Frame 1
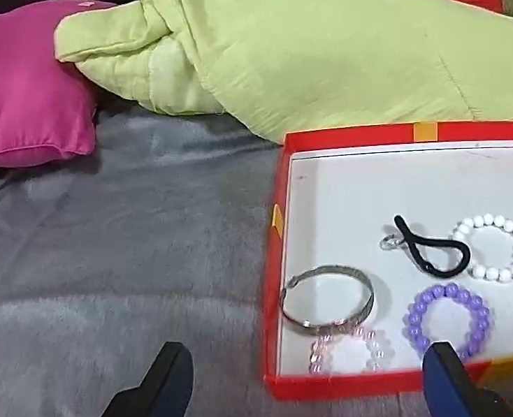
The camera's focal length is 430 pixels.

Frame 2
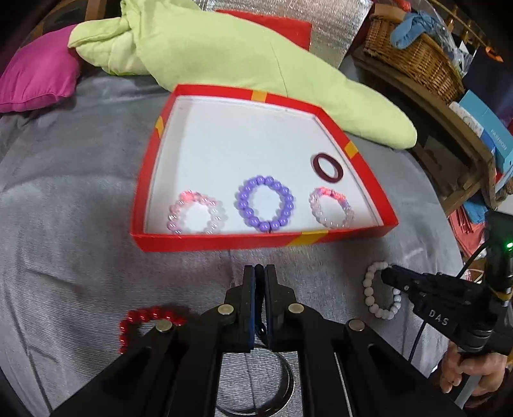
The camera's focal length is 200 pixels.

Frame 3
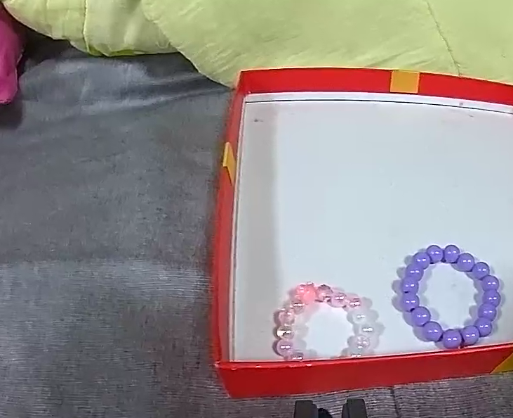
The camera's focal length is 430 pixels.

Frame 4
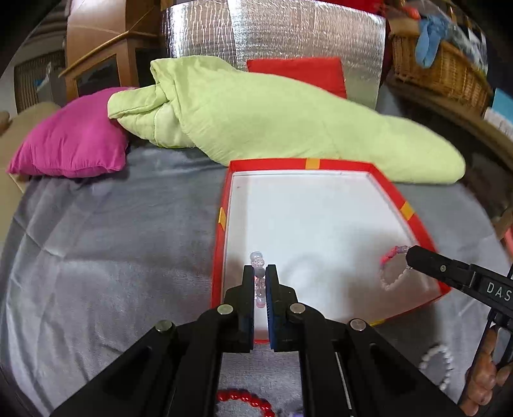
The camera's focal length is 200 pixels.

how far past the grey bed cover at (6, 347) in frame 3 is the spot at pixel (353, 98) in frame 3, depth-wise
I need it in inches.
6.5
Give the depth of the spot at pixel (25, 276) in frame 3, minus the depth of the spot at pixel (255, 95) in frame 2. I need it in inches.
-2.3
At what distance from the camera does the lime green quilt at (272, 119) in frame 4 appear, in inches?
11.5
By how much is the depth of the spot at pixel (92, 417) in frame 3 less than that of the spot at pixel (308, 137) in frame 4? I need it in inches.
5.7
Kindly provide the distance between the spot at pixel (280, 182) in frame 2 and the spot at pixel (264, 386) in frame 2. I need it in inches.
7.5
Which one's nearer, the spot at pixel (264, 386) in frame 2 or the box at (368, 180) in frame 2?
spot at pixel (264, 386) in frame 2
